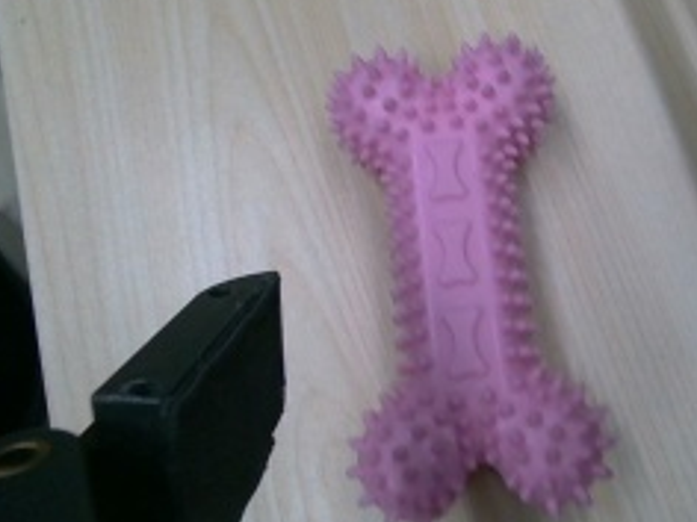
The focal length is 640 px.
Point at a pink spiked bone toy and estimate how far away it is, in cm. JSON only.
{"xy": [479, 408], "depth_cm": 13.8}
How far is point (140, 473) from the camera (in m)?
0.065
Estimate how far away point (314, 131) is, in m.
0.189
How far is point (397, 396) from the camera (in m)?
0.142
